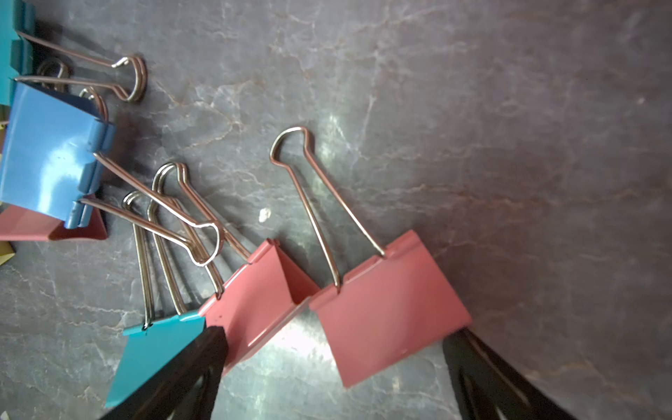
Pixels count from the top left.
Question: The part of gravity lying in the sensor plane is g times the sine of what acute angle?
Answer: About 12°

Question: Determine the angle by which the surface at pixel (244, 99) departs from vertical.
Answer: About 90°

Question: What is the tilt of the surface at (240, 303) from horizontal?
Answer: About 35°

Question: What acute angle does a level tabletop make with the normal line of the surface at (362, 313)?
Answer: About 59°

